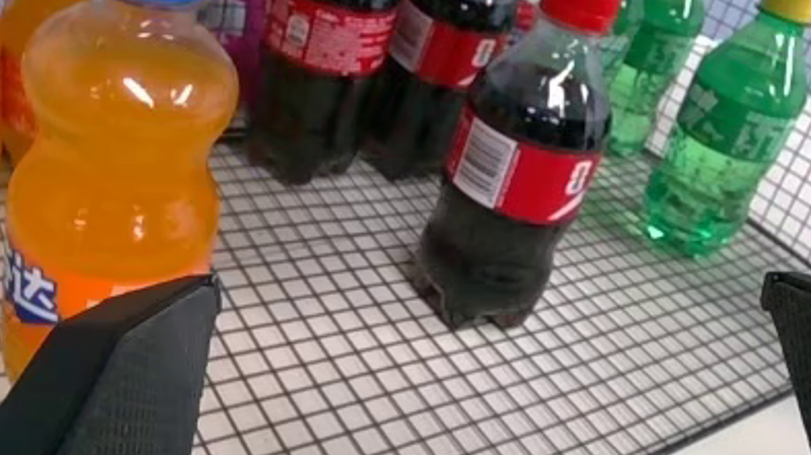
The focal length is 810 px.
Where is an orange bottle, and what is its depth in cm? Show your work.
Location: (128, 83)
Edge pixels: (35, 141), (207, 160)
Span in the image = sqrt((207 - 35)**2 + (160 - 141)**2) = 173 px
True span ~ 4.5 cm
Distance from the camera = focal length * true span / span in the image = 810 * 4.5 / 173 = 21.1 cm
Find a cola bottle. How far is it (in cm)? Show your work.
Location: (532, 132)
Edge pixels: (457, 129), (593, 174)
Span in the image = sqrt((593 - 457)**2 + (174 - 129)**2) = 143 px
True span ~ 5.7 cm
Distance from the camera = focal length * true span / span in the image = 810 * 5.7 / 143 = 32.3 cm
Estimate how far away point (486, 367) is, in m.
0.340
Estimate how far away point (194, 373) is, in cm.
9.3
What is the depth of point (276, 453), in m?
0.274
